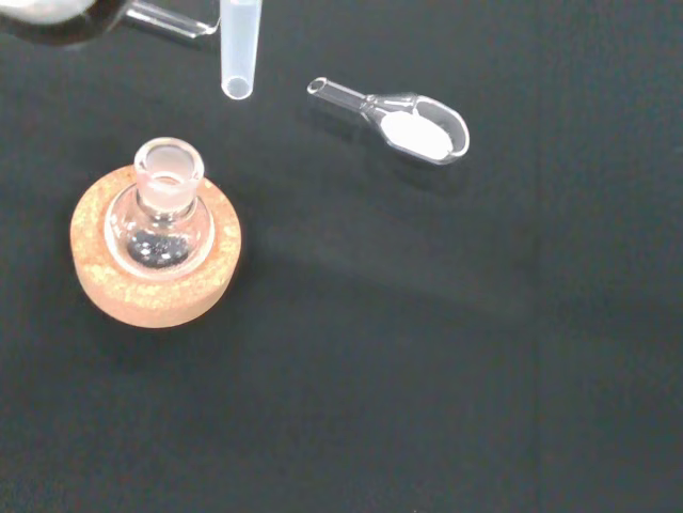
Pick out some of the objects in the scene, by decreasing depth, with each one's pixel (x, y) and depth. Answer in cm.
glass weighing funnel: [423, 128]; 41.6 cm
white powder: [415, 134]; 41.5 cm
clear glass tube: [321, 88]; 40.4 cm
clear glass tube: [207, 29]; 40.2 cm
clear glass flask: [158, 227]; 29.1 cm

